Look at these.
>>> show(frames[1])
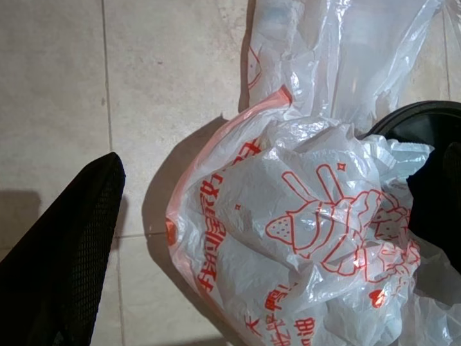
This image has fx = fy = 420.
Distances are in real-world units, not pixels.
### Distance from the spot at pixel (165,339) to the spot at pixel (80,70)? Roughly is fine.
405 mm

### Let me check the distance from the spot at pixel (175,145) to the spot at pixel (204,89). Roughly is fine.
98 mm

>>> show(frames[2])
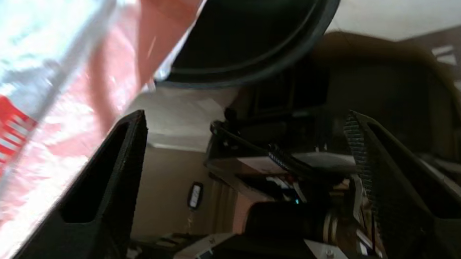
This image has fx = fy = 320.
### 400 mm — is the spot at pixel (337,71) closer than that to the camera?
No

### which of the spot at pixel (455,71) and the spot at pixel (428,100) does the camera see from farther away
The spot at pixel (455,71)

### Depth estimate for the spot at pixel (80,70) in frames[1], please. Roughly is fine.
599 mm

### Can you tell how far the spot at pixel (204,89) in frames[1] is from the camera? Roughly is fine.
646 mm

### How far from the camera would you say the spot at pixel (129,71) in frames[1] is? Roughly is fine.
617 mm

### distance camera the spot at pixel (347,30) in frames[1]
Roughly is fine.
615 mm

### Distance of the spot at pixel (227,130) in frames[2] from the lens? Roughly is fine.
575 mm

